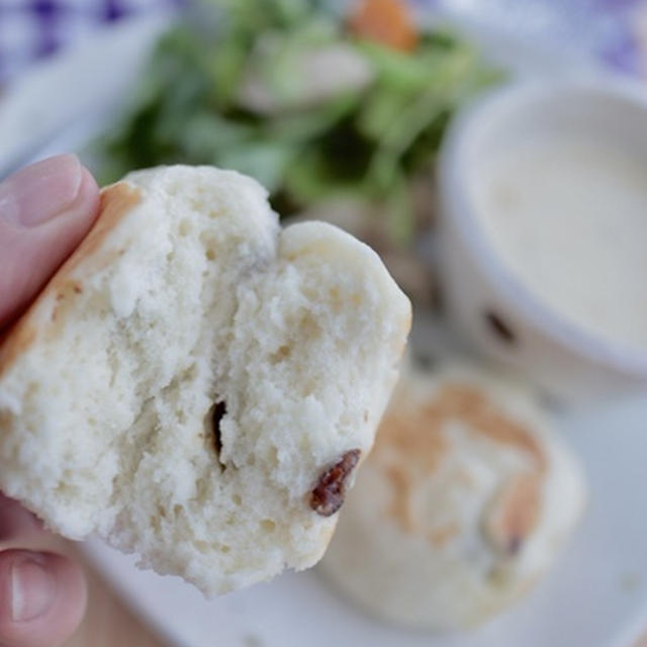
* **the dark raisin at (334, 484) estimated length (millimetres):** 11
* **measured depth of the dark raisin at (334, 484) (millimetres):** 202
